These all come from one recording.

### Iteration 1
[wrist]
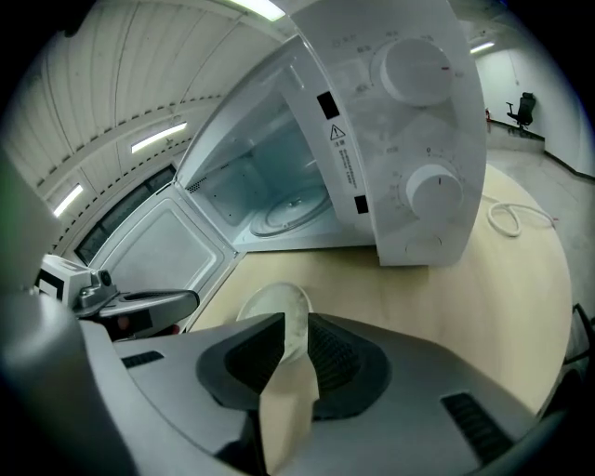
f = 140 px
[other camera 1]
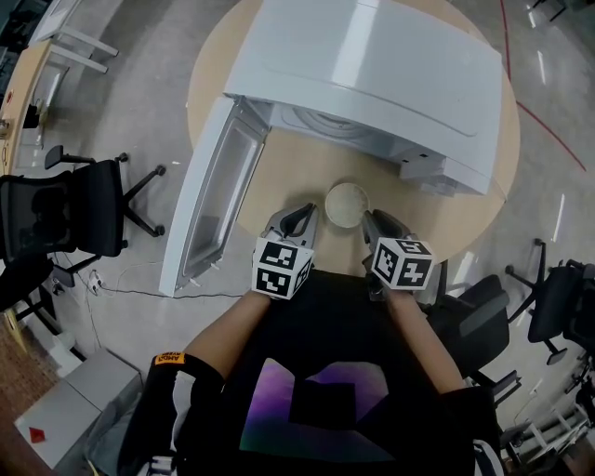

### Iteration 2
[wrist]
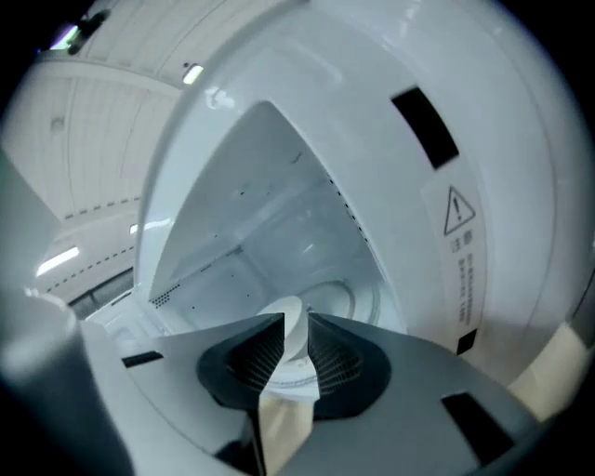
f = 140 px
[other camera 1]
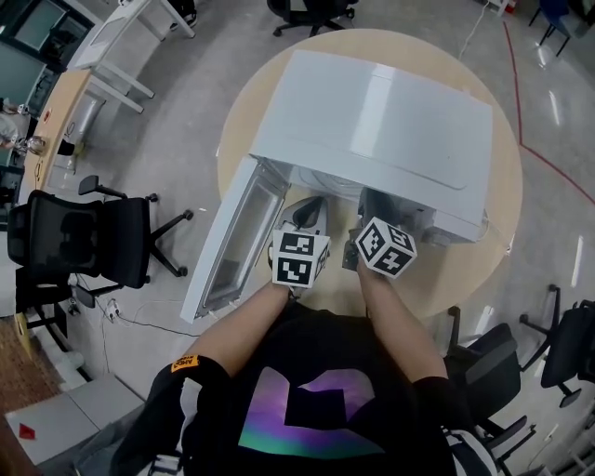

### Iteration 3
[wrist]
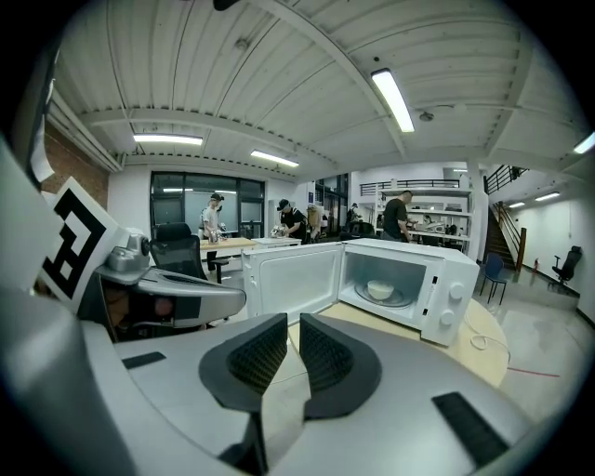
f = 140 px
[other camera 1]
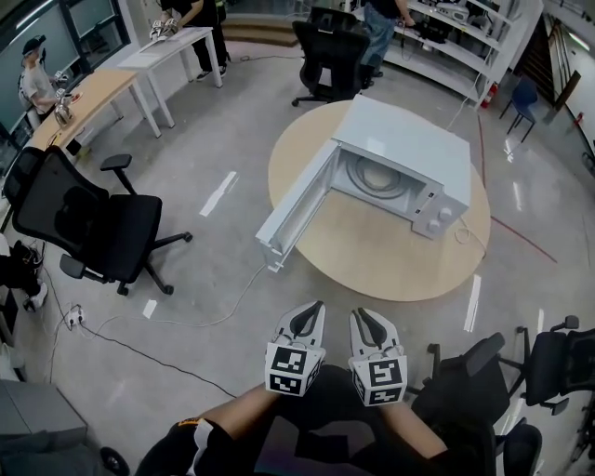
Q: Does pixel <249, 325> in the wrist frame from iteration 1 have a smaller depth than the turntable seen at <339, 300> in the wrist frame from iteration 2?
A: yes
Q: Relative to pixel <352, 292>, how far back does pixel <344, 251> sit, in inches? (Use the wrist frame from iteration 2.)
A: 4.0 inches
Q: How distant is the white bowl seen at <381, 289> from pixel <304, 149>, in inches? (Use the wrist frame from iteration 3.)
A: 141.4 inches
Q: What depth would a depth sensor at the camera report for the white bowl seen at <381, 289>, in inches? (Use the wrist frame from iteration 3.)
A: 18.4 inches
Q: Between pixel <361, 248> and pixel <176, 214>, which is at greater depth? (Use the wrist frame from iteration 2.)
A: pixel <361, 248>
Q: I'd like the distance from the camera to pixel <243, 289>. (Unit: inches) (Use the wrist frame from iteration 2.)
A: 13.6 inches
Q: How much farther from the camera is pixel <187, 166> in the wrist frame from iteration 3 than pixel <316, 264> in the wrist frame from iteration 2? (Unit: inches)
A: 108.2 inches
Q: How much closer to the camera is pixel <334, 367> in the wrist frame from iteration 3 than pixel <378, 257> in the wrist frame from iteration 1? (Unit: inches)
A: 4.9 inches
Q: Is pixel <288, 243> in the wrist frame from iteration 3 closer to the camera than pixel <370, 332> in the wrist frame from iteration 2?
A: no
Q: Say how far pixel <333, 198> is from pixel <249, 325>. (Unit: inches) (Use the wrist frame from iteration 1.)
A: 5.9 inches
